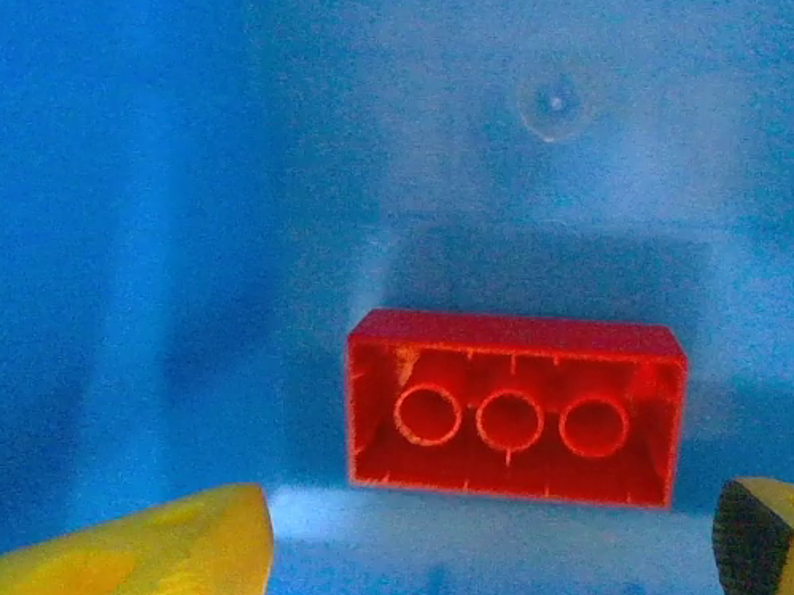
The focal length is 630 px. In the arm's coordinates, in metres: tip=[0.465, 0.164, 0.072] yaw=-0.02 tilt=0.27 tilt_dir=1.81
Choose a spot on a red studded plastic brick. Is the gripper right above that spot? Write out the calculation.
Red studded plastic brick: at (514, 409)
Going straight down, the gripper lands at: (502, 427)
Gap right in the picture ≈ 0.003 m
Gap up in the picture ≈ 0.001 m
Picture right, in the arm's axes = (cos(yaw), sin(yaw)) = (cos(-0.02), sin(-0.02)) = (1.000, -0.020)
Picture up, in the arm's axes = (-sin(yaw), cos(yaw)) = (0.020, 1.000)
Move = gap right * picture right + gap up * picture up = 0.003 * (1.000, -0.020) + 0.001 * (0.020, 1.000) = (0.003, 0.001) m
Goal = tip + move = (0.465, 0.164) + (0.003, 0.001) = (0.468, 0.165) m
Length of the move = sqrt(0.003^2 + 0.001^2) = 0.003 m
Lined up (within 0.02 m)? 0.003 < 0.02, so yes
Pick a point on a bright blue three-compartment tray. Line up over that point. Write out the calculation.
Bright blue three-compartment tray: at (140, 215)
Going straight down, the gripper lands at: (502, 427)
Gap right in the picture ≈ -0.055 m
Gap up in the picture ≈ 0.044 m
Picture right, in the arm's axes = (cos(yaw), sin(yaw)) = (cos(-0.02), sin(-0.02)) = (1.000, -0.020)
Picture up, in the arm's axes = (-sin(yaw), cos(yaw)) = (0.020, 1.000)
Move = gap right * picture right + gap up * picture up = -0.055 * (1.000, -0.020) + 0.044 * (0.020, 1.000) = (-0.054, 0.045) m
Goal = tip + move = (0.465, 0.164) + (-0.054, 0.045) = (0.411, 0.209) m
Length of the move = sqrt((-0.054)^2 + 0.045^2) = 0.070 m
Lined up before moving (within 0.02 m)? 0.070 >= 0.02, so no
